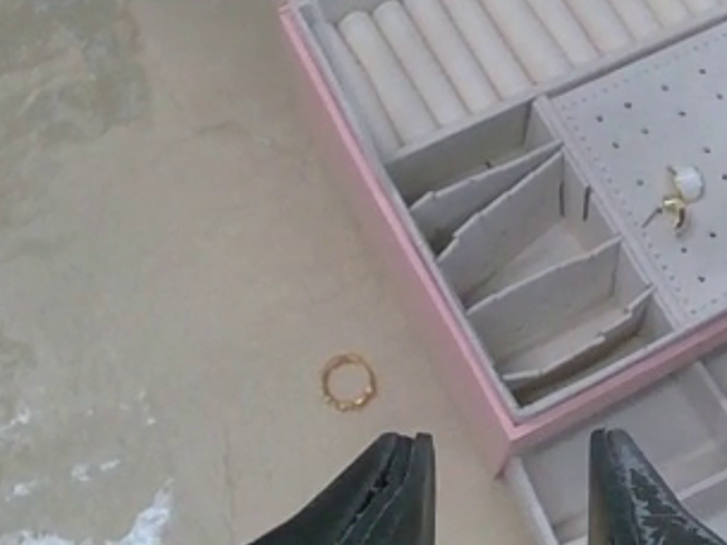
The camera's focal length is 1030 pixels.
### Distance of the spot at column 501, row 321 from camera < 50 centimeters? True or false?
true

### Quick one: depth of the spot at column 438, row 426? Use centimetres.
39.5 centimeters

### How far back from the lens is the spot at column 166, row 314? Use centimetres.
41.7 centimeters

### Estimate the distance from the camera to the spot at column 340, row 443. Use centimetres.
39.6 centimeters

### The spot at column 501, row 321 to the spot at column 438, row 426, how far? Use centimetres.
7.1 centimeters

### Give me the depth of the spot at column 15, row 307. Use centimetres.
42.1 centimeters

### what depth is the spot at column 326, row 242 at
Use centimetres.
42.4 centimeters

